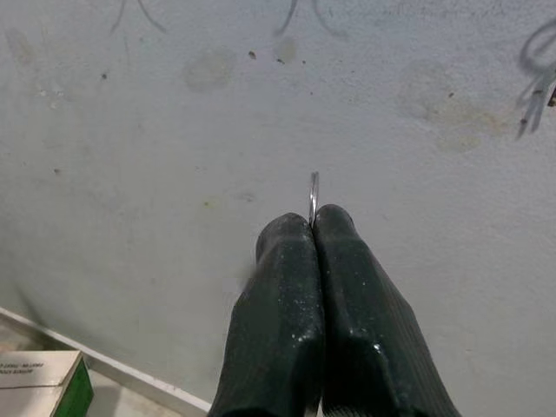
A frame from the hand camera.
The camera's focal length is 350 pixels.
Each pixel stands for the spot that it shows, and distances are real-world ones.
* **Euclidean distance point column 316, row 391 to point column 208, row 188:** 18.5 inches
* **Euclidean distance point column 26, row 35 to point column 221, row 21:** 13.4 inches
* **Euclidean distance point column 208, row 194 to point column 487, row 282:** 14.8 inches
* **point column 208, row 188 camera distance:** 20.2 inches
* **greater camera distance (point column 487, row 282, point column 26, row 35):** Point column 26, row 35
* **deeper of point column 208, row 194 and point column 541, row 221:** Point column 208, row 194
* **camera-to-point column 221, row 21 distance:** 15.4 inches
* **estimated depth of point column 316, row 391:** 2.3 inches
